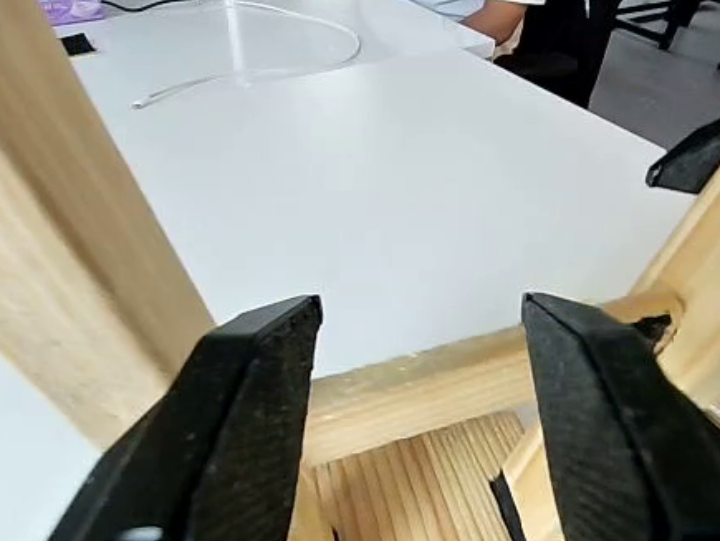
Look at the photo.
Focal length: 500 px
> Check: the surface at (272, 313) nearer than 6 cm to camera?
No.
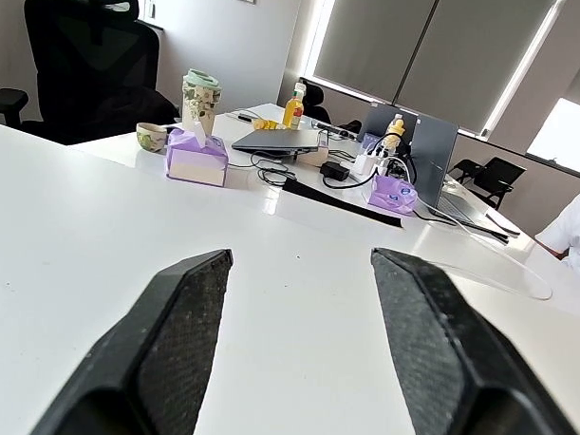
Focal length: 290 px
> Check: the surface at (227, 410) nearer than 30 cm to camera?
Yes.
